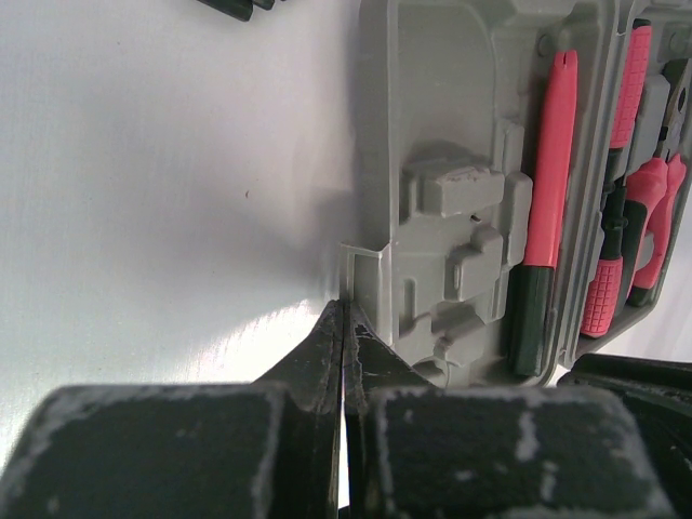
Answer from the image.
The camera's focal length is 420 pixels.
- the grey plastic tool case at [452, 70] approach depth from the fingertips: 7.3 cm
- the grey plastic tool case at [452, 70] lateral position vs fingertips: 4.1 cm to the right
